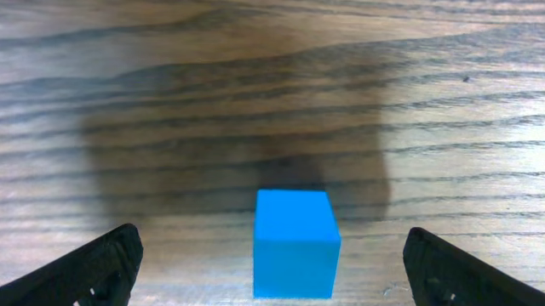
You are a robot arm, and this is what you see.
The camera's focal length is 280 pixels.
The separation between the fingertips and the blue cube located at (295, 234) measures 0.8 in.
